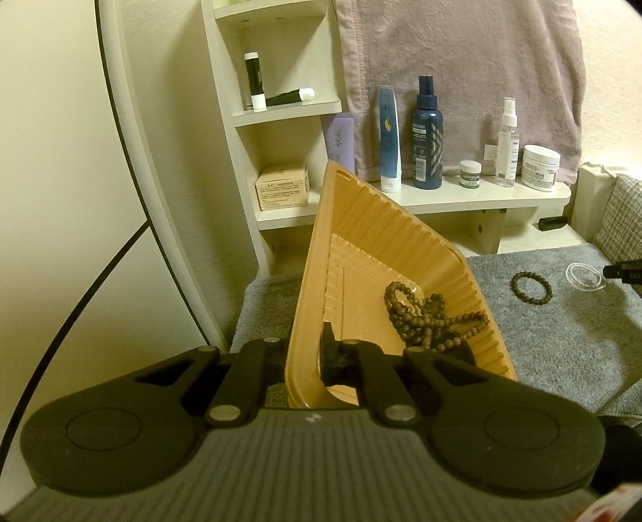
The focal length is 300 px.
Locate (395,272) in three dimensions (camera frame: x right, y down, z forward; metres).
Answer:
(0.097, 0.018, 0.352)

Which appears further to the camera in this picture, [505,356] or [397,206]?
[397,206]

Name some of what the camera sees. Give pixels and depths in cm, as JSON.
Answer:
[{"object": "orange ribbed tray", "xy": [361, 224], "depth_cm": 32.4}]

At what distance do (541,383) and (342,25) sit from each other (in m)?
0.47

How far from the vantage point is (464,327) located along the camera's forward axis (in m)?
0.27

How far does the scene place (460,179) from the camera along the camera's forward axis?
37.6 centimetres

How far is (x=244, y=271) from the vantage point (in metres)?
0.53

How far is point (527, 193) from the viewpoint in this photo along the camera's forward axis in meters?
0.34

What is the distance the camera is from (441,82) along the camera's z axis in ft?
1.07

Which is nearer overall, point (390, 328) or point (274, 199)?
point (390, 328)

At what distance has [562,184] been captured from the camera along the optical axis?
359mm

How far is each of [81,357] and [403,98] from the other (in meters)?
0.51

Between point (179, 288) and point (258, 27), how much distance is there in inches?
17.06

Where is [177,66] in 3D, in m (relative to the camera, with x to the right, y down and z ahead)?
(-0.195, -0.271, 0.324)

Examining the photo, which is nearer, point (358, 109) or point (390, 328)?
point (390, 328)

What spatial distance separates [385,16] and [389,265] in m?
0.32

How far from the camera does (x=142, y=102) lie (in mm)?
346

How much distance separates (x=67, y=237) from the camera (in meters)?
0.24
